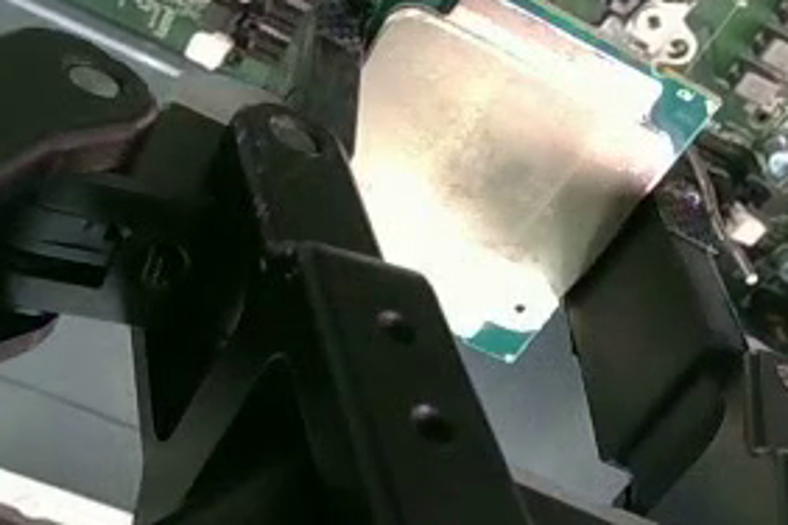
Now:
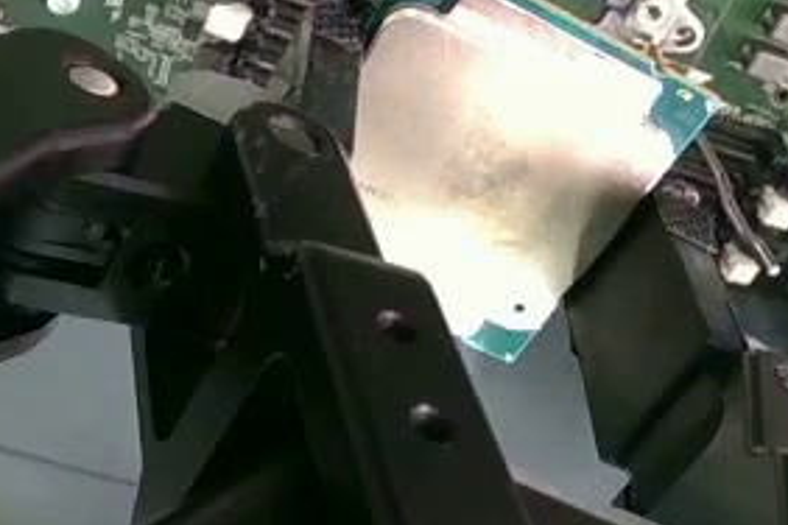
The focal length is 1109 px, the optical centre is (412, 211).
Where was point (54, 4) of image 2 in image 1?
out of view
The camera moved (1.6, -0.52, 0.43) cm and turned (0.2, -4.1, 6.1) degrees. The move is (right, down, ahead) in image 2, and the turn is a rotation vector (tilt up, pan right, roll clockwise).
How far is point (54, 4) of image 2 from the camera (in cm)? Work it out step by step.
Same point in image 1: out of view, so can't triangulate
Depth by eye ≈ 27.2 cm
